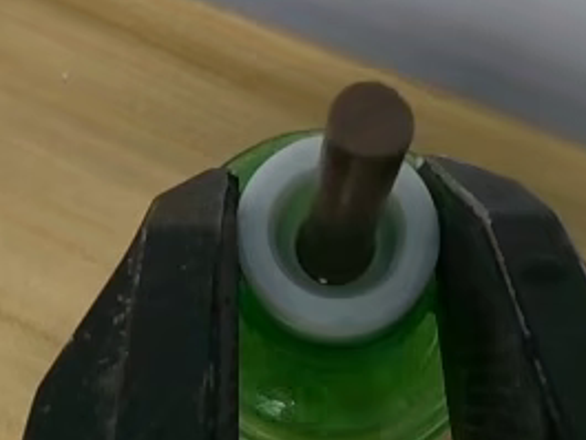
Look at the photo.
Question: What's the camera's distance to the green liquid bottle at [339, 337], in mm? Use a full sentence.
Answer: The camera is separated from the green liquid bottle at [339, 337] by 91 millimetres.

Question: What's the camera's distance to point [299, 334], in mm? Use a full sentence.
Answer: The camera is separated from point [299, 334] by 92 millimetres.

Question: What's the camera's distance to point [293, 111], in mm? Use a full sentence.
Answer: The camera is separated from point [293, 111] by 150 millimetres.

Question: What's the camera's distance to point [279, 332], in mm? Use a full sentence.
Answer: The camera is separated from point [279, 332] by 94 millimetres.

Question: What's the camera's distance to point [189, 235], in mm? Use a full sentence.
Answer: The camera is separated from point [189, 235] by 80 millimetres.

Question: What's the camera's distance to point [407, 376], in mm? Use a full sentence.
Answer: The camera is separated from point [407, 376] by 99 millimetres.

